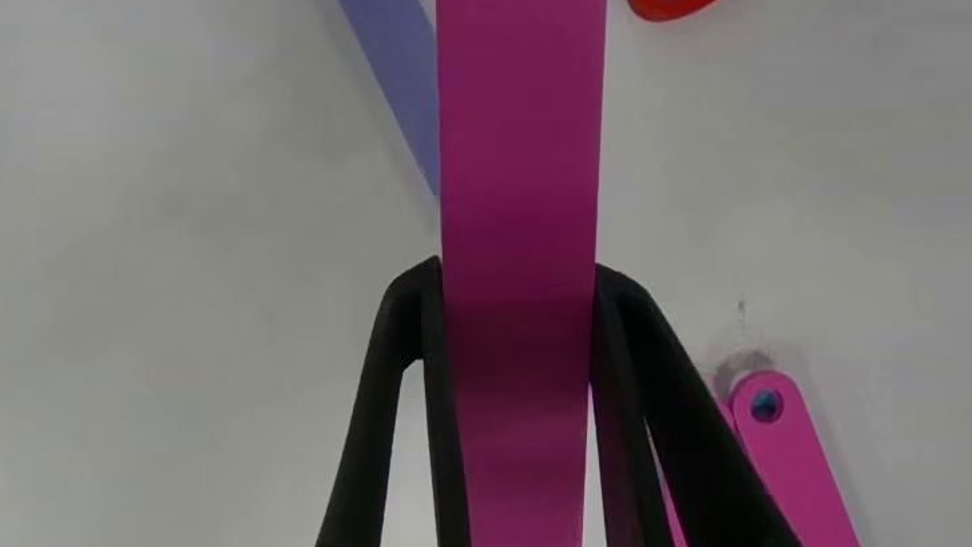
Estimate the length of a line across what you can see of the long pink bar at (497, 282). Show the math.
True span ≈ 2.0 cm
Endpoints: (443, 282), (594, 282)
Span in pixels = 594 − 443 = 151 px
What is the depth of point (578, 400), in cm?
12.3
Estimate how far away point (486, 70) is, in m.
0.107
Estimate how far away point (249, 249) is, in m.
0.223
